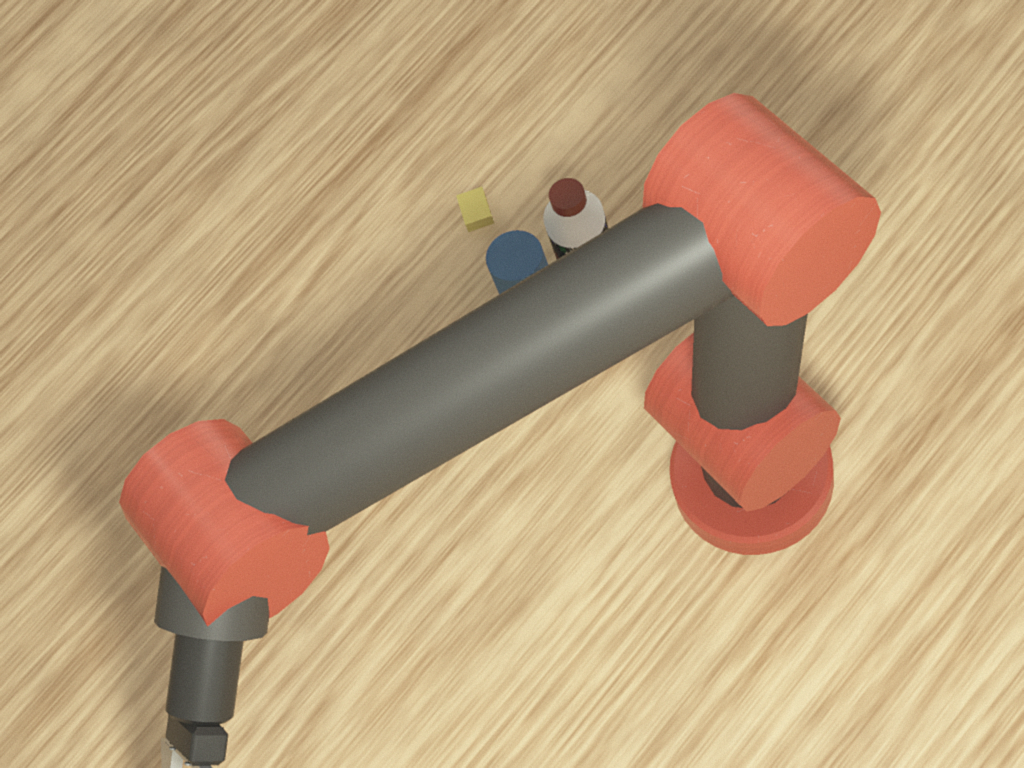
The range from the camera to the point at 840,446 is 132 cm.
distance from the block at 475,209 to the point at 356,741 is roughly 48 cm
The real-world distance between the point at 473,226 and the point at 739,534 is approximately 39 cm.
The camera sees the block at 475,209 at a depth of 148 cm.
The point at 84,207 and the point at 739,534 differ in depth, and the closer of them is the point at 739,534.
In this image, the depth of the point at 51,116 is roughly 164 cm.
